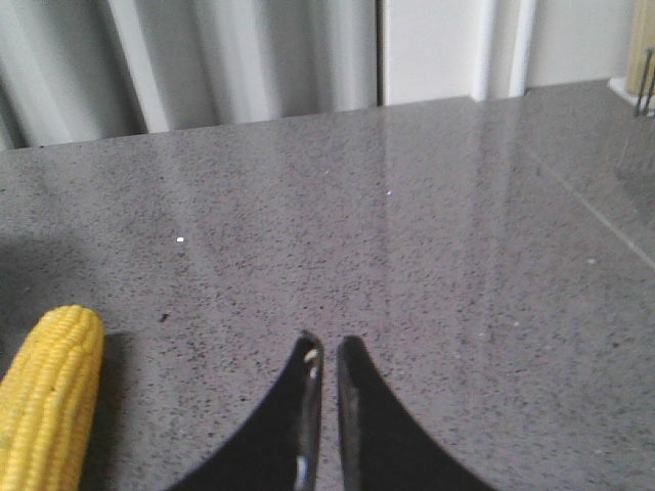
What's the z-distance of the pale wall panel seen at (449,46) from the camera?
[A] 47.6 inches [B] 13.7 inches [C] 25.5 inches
C
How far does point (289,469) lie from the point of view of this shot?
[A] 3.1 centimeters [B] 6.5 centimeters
B
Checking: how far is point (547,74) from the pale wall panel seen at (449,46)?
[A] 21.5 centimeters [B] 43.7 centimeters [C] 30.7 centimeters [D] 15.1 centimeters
D
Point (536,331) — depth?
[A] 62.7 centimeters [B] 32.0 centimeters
B
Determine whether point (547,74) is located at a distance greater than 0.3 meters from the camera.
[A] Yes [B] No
A
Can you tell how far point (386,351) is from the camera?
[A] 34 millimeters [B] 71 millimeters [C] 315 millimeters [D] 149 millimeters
C
